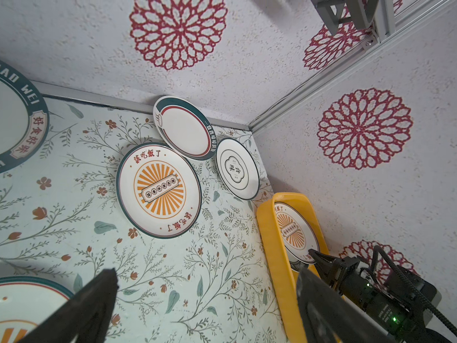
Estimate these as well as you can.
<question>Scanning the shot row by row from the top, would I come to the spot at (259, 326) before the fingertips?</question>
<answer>No.</answer>
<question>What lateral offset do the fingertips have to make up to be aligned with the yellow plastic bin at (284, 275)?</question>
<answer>From here, 18.9 centimetres right.</answer>
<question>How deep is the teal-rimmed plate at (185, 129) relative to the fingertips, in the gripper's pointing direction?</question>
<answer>The teal-rimmed plate at (185, 129): 41.8 centimetres.</answer>
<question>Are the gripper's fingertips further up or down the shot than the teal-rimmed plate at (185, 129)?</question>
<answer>In the shot, the gripper's fingertips appear further down.</answer>
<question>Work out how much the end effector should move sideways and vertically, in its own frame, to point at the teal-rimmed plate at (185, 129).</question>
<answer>The gripper should go 4.7 centimetres left and 4.3 centimetres down.</answer>
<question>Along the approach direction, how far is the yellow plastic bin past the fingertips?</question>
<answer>About 23.5 centimetres, forward only.</answer>
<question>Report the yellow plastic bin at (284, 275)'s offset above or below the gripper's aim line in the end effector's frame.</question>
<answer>Shift 32.3 centimetres down.</answer>
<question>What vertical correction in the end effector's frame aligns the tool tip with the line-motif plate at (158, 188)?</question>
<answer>In the tool frame, the vertical correction needed to align with the line-motif plate at (158, 188) is 11.1 centimetres down.</answer>
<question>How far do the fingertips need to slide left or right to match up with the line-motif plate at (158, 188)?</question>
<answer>Around 8.9 centimetres left.</answer>
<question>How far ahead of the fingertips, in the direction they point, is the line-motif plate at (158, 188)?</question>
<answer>Looks like 26.1 centimetres.</answer>
